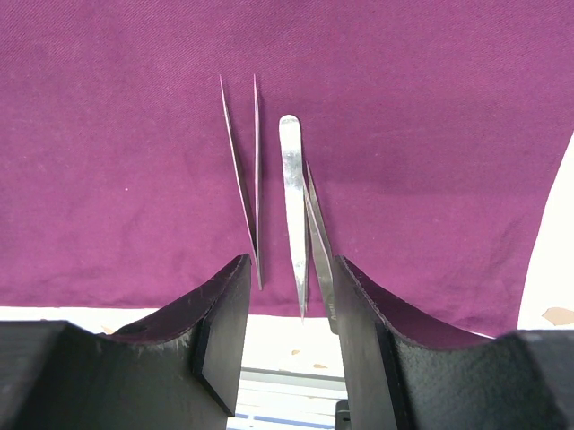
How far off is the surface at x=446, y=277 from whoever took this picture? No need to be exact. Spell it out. Twenty-one centimetres.
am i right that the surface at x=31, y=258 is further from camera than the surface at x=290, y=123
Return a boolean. True
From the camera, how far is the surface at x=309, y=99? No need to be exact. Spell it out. Sixteen centimetres.
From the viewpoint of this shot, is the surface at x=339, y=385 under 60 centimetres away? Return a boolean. True
